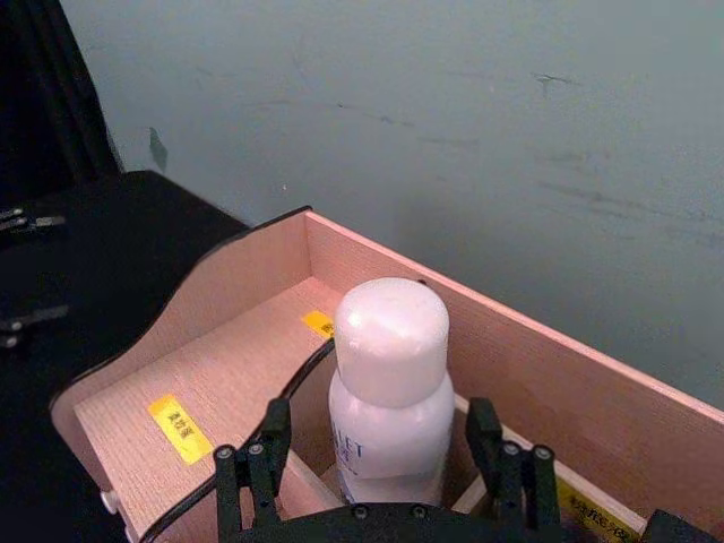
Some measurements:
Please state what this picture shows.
The picture shows a white bottle with a rounded cap positioned between the black fingers of a gripper, above a light wooden storage box with compartments.
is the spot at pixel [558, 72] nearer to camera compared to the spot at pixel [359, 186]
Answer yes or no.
yes
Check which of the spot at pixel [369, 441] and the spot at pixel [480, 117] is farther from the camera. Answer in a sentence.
The spot at pixel [480, 117] lies farther out.
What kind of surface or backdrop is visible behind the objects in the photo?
A scuffed, pale grey-blue wall.
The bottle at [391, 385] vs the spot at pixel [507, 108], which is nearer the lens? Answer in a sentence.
The bottle at [391, 385] is in front.
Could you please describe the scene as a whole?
A white bottle with a rounded white cap stands between two black gripper fingers in the lower centre of the view. Around it is a light, pinkish wooden storage box with compartments and yellow labels, and a black cable runs across it. Behind the box is a scuffed, pale grey-blue wall, while a black surface occupies the left side.
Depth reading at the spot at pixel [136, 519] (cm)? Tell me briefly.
Estimated at 19.4 centimetres.
